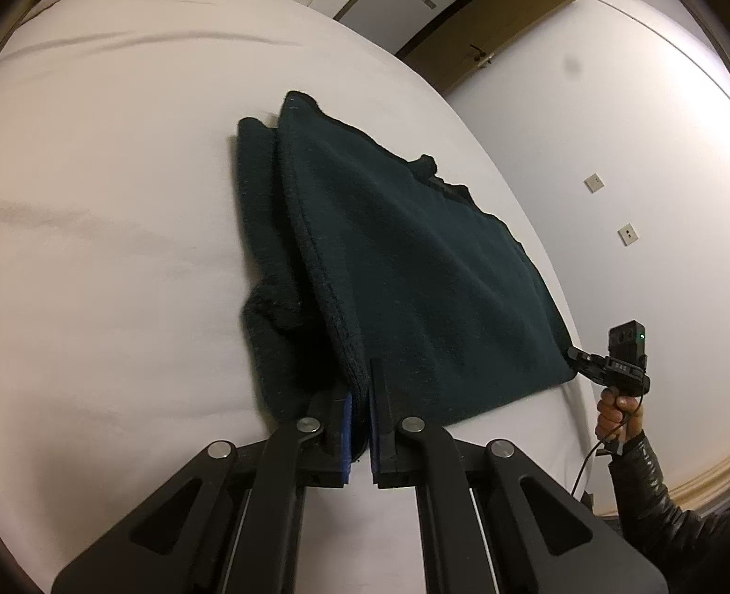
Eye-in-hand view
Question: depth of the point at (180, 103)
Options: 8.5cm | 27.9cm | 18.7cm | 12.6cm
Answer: 12.6cm

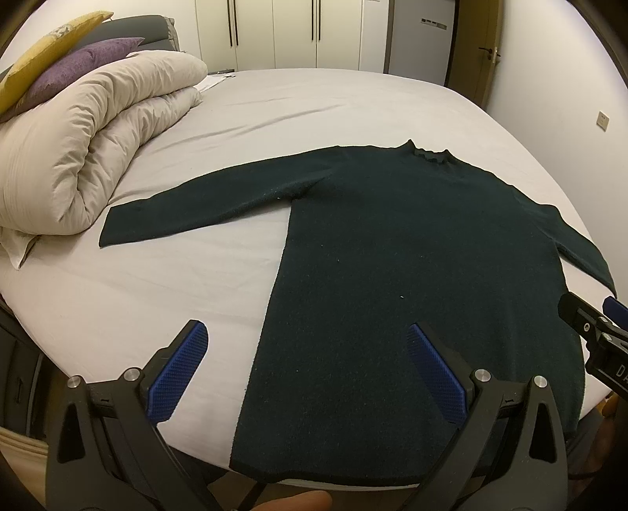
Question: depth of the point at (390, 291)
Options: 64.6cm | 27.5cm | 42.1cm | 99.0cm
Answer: 27.5cm

